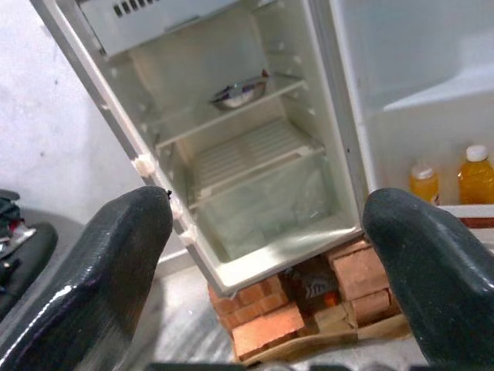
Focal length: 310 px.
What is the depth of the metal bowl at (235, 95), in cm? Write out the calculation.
Actual size ≈ 13.0 cm
Edges: (214, 105), (266, 82)
Size in the image = √((266 − 214)² + (105 − 82)²) = 57 px
Depth = focal length × actual size ÷ size in the image = 310 × 13.0 ÷ 57 = 70.7 cm
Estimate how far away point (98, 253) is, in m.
0.063
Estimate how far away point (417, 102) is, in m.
0.507
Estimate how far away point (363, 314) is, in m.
0.835
